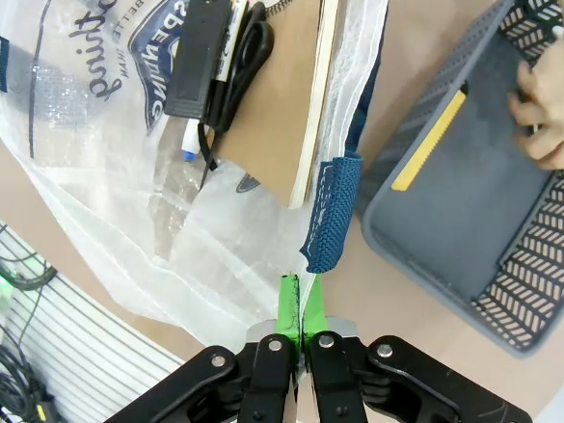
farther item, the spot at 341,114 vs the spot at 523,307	the spot at 523,307
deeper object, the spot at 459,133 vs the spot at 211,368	the spot at 459,133
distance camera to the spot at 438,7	0.324 m
